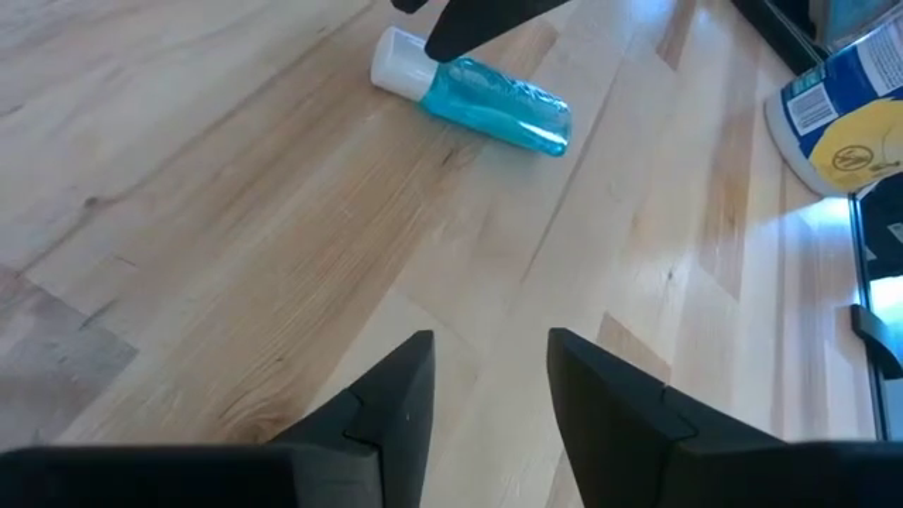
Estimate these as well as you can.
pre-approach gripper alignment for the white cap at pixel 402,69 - left: 30 millimeters, up: 64 millimeters
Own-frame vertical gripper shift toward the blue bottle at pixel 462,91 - up
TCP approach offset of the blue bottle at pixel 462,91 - 96 millimeters
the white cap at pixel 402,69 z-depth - 173 millimeters
